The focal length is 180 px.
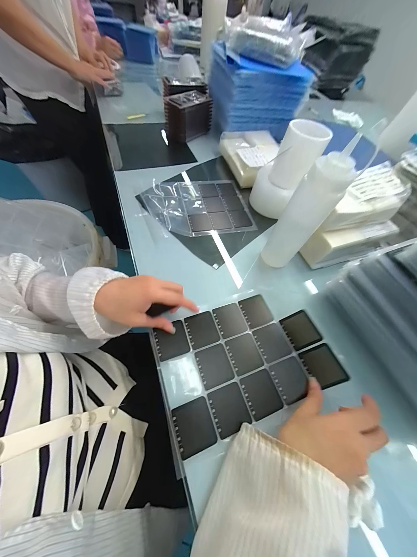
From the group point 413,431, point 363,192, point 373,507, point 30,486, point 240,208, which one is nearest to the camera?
point 30,486

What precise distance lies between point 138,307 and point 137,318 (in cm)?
1.8

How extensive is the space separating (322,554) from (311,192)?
376 mm

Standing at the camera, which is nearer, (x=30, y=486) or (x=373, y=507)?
(x=30, y=486)

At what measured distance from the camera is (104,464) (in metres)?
0.258

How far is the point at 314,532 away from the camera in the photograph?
0.155m

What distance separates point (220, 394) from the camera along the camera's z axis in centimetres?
27.0

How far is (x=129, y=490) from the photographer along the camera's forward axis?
10.55 inches

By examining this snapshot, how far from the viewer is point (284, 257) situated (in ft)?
1.260

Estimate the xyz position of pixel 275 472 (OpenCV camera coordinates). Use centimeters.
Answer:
(7.0, 20.2, 19.1)

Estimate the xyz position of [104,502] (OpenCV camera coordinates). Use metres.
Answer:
(-0.134, 0.289, 0.238)

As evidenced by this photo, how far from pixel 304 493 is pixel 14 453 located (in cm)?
28.0

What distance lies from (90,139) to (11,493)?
1256 millimetres

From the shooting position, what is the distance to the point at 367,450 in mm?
197

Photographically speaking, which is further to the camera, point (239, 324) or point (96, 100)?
point (96, 100)

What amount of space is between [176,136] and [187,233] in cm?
45.5

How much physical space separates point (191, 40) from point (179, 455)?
1.779 metres

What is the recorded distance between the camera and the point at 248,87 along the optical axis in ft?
1.687

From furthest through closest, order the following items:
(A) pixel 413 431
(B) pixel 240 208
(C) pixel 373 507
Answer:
(B) pixel 240 208, (A) pixel 413 431, (C) pixel 373 507

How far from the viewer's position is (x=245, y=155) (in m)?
0.525

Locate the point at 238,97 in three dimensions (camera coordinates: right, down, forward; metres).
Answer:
(0.087, -0.523, 0.531)

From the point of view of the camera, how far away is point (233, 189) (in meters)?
0.525

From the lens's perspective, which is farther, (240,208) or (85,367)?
(240,208)
